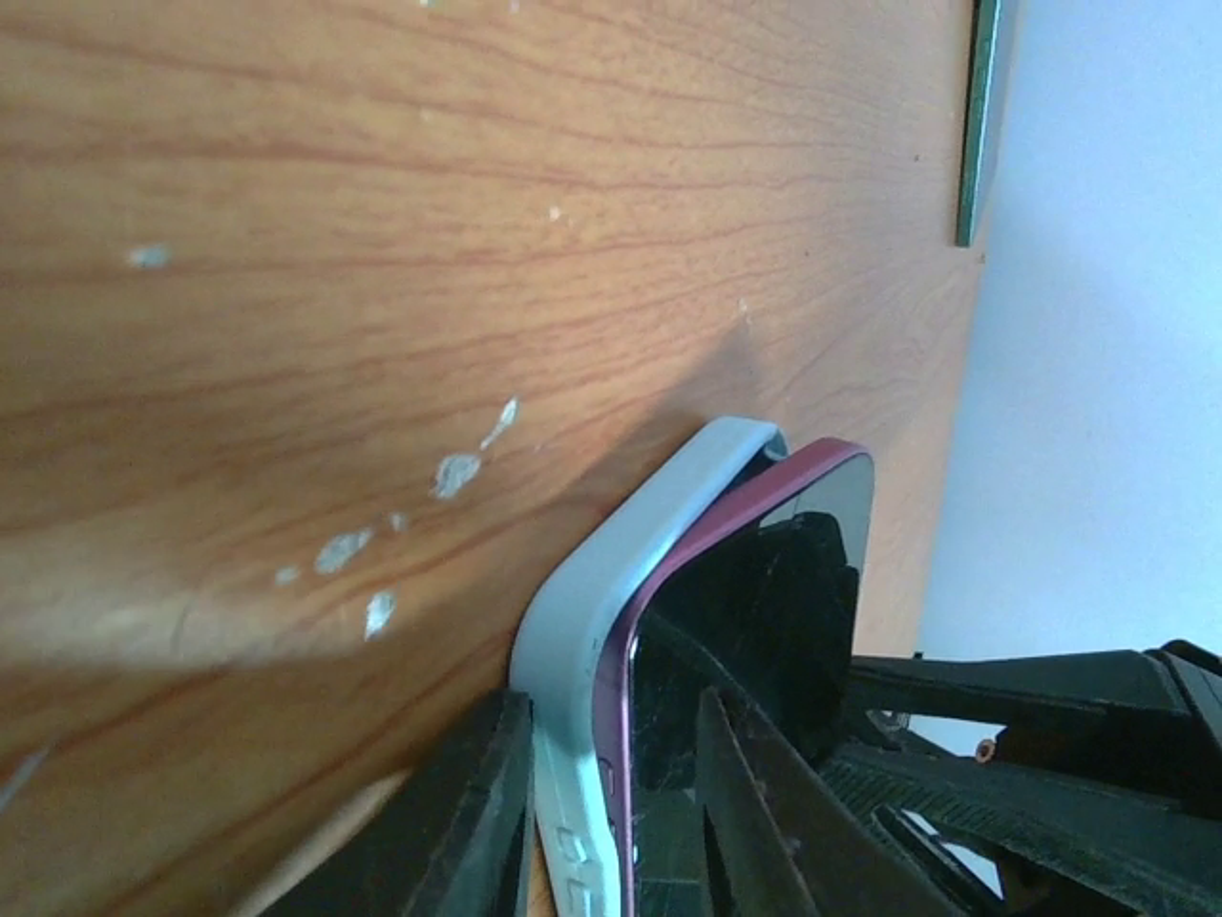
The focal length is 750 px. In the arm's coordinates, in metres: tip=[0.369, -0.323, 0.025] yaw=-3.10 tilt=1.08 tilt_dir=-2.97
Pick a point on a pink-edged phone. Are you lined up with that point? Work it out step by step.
Pink-edged phone: at (749, 606)
Spot straight below the gripper: (615, 734)
Gap right in the picture: about 0.030 m
Gap up in the picture: about 0.005 m
Picture right, in the arm's axes = (cos(yaw), sin(yaw)) = (cos(-3.10), sin(-3.10)) = (-0.999, -0.042)
Picture up, in the arm's axes = (-sin(yaw), cos(yaw)) = (0.042, -0.999)
Move = gap right * picture right + gap up * picture up = 0.030 * (-0.999, -0.042) + 0.005 * (0.042, -0.999) = (-0.030, -0.006) m
Goal = tip + move = (0.369, -0.323) + (-0.030, -0.006) = (0.339, -0.329) m
Length of the move = sqrt((-0.030)^2 + (-0.006)^2) = 0.031 m
Lined up (within 0.02 m)? 0.031 >= 0.02, so no
